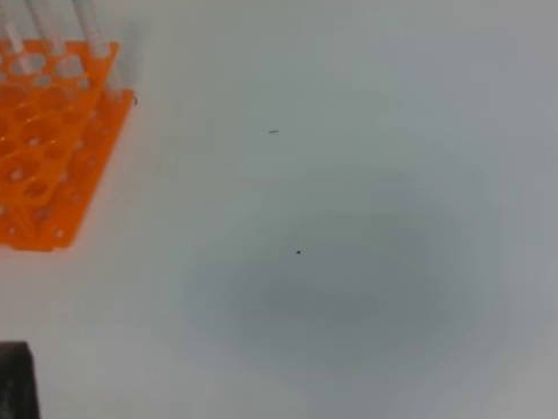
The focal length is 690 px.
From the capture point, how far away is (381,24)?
634 millimetres

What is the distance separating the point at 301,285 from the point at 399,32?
0.291 meters

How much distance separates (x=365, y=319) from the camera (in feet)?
1.396

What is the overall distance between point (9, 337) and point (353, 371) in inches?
8.43

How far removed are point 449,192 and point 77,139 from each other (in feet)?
0.865

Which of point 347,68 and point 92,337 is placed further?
point 347,68

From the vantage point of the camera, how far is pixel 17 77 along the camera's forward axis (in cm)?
51.3

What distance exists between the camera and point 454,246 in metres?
0.459

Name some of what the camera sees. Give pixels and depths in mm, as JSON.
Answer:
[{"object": "rack", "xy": [4, 152], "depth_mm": 479}, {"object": "bare table", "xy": [371, 107], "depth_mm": 559}]

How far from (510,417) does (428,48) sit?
340 millimetres

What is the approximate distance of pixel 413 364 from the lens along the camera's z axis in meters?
0.404

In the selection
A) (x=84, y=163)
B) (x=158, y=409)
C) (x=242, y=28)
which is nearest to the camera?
(x=158, y=409)

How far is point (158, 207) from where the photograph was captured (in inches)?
19.60

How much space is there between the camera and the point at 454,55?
1.957 feet

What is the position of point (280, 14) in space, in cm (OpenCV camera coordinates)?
(0.2, -18.5, 65.6)

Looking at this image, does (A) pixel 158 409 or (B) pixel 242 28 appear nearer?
(A) pixel 158 409

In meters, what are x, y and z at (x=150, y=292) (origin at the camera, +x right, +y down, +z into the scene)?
(-0.084, 0.054, 0.448)

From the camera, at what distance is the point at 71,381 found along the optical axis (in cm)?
40.8
